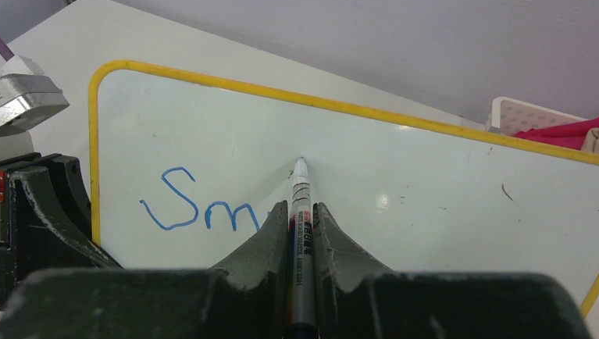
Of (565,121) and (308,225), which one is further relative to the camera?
(565,121)

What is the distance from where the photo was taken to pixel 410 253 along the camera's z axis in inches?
9.03

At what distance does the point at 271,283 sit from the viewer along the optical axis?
0.223ft

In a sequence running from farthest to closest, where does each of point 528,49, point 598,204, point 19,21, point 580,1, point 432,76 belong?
1. point 19,21
2. point 432,76
3. point 528,49
4. point 580,1
5. point 598,204

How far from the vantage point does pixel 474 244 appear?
0.730 ft

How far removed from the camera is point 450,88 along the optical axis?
1.771 feet

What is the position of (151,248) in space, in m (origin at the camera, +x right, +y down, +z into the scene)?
(-0.107, 0.057, 0.245)

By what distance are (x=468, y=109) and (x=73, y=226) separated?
559mm

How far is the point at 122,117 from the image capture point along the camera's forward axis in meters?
0.214

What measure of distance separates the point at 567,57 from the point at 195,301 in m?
0.569

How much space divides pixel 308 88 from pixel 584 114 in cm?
41.6

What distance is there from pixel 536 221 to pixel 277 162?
172mm

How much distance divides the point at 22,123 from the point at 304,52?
0.458m

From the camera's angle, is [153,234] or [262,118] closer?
[262,118]

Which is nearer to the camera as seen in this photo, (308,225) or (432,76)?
(308,225)

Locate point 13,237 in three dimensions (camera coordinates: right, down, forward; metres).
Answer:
(-0.182, 0.043, 0.216)

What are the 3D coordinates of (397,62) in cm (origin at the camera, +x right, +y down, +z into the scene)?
(15.8, -17.3, 53.9)

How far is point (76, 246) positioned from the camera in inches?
9.16

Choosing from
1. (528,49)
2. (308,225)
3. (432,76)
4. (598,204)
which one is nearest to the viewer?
(308,225)

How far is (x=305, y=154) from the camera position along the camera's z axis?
0.213 m

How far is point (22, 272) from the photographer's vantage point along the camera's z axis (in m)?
0.225

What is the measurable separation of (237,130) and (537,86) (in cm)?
48.0

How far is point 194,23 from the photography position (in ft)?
2.100
